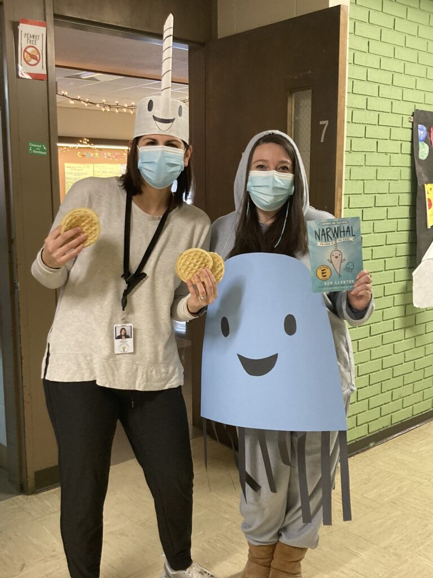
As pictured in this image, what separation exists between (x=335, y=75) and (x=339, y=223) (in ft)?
3.74

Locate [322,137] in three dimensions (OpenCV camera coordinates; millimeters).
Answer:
(465, -662, 2529)

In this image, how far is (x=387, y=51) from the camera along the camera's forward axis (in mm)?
3170

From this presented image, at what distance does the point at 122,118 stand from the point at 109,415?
865 cm

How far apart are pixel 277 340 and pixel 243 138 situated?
1577mm

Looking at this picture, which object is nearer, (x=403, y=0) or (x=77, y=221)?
(x=77, y=221)

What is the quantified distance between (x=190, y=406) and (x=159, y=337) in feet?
7.63

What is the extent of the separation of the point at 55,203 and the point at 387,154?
6.04 feet

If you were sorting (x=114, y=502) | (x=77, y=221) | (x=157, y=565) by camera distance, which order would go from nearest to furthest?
(x=77, y=221)
(x=157, y=565)
(x=114, y=502)

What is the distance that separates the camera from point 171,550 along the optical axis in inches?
78.2

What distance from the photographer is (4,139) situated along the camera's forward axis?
104 inches

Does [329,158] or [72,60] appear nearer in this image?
[329,158]

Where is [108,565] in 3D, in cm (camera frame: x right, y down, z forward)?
(-43, 109, 229)

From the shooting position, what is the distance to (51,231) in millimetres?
1635

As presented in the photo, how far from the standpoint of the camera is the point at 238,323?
5.92 ft

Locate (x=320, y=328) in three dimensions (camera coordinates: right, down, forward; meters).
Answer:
(0.32, 0.12, 1.77)

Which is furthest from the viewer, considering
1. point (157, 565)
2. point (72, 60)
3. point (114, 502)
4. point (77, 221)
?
point (72, 60)

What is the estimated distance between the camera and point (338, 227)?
162 cm

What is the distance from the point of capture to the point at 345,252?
5.34 ft

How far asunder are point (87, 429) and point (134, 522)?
1.08 m

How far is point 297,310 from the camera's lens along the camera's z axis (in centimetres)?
177

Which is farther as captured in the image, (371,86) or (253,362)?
(371,86)

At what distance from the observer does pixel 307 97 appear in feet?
8.92
